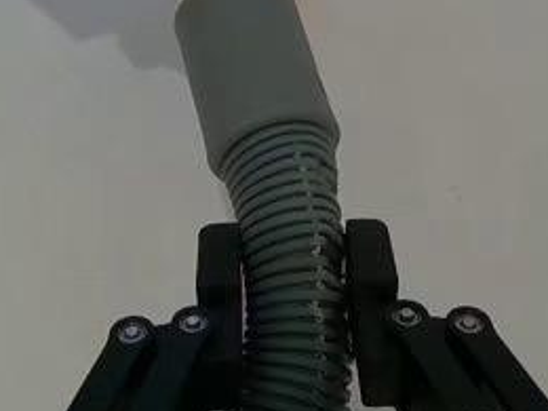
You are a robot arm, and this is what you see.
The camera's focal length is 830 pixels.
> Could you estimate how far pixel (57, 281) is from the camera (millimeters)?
approx. 263 mm
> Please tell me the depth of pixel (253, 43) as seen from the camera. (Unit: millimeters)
approx. 173 mm
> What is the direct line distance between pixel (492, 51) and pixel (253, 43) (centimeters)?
approx. 19.6 cm
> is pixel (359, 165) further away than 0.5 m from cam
no
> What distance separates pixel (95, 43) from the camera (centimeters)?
approx. 32.5 cm
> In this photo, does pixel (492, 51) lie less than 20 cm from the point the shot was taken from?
no
